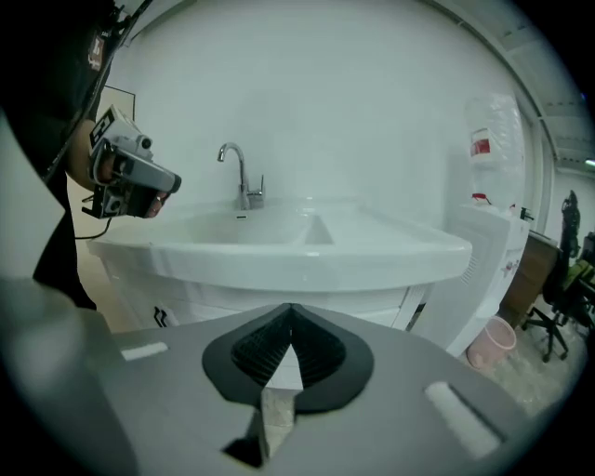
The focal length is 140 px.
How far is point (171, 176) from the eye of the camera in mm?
133

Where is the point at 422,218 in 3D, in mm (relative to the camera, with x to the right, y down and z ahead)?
(679, -91, 582)

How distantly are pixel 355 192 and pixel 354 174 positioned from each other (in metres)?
0.08

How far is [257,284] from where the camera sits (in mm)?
155

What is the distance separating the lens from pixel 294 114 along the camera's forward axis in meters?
0.50

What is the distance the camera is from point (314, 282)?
14.8 centimetres

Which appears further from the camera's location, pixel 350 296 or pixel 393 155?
pixel 393 155

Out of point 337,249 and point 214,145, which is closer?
point 337,249

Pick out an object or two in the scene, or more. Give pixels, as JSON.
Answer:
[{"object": "dark handle", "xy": [160, 317]}, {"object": "drawer", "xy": [242, 299]}, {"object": "pink bin", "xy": [491, 344]}]

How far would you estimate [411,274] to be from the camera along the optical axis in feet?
0.44

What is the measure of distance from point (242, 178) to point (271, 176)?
131 mm

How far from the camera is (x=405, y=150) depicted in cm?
49.5

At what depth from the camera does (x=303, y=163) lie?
568 mm

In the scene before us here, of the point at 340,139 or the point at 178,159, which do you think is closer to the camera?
the point at 340,139

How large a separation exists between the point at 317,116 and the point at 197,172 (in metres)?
0.64

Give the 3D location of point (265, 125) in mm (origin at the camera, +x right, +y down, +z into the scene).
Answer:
(-122, -490, 525)

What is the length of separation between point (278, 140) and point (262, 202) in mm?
282

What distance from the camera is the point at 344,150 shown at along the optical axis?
0.53 m
